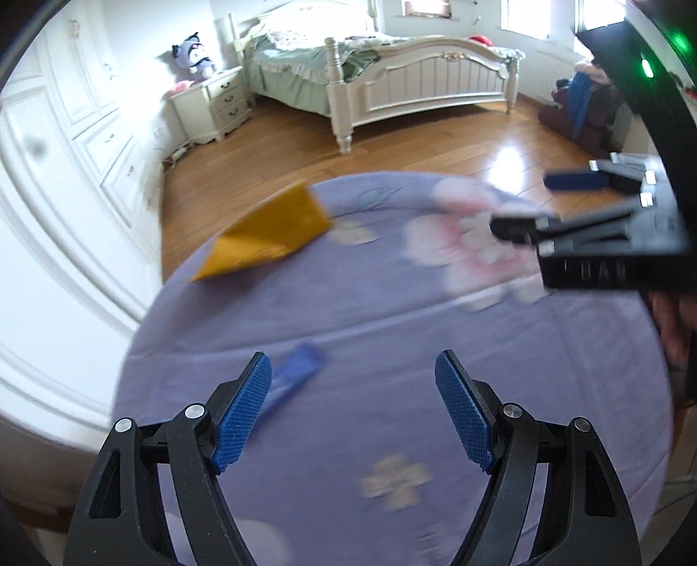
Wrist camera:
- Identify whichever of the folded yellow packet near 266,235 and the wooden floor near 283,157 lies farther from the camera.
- the wooden floor
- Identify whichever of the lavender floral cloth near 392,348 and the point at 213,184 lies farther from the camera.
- the point at 213,184
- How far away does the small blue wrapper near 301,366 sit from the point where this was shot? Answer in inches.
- 7.3 in
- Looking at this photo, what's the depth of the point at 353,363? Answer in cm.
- 18.8 cm
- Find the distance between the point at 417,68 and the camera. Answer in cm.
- 118.9 cm
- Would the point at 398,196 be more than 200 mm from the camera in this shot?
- yes
